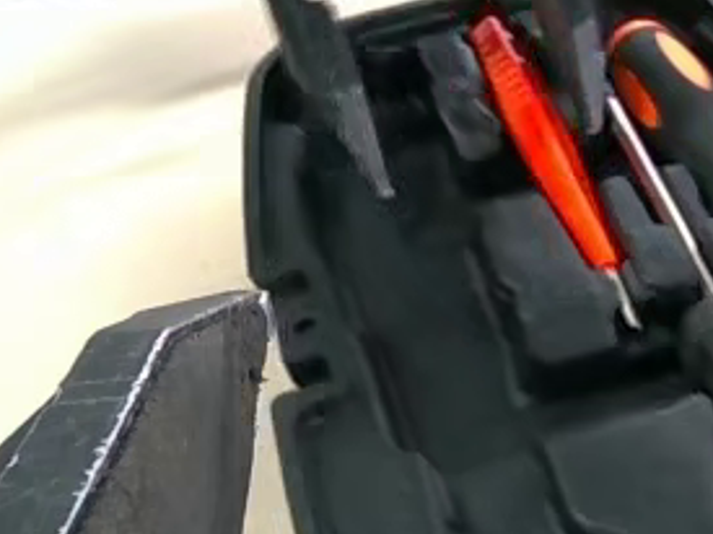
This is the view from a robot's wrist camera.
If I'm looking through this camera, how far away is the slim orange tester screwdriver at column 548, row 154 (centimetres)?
25.5 cm
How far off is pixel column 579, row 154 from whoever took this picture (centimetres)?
26.2 cm
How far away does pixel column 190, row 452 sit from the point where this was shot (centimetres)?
8.1 cm
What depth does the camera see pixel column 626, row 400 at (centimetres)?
21.4 cm
